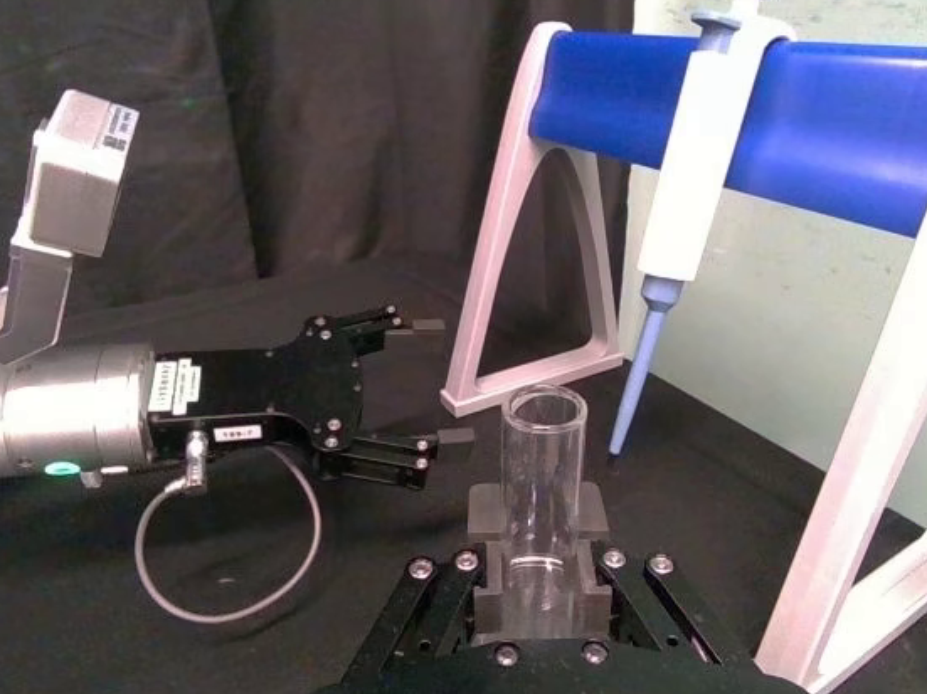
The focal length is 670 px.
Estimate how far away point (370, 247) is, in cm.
79.7
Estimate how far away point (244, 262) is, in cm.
72.4
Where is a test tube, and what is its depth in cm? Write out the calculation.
Pixel: (542, 441)
Opposite edges: (505, 511), (577, 511)
Apparent size = 577 − 505 = 72 px
True size ≈ 1.6 cm
Depth = focal length × true size ÷ apparent size = 670 × 1.6 ÷ 72 = 14.9 cm
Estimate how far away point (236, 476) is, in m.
0.433
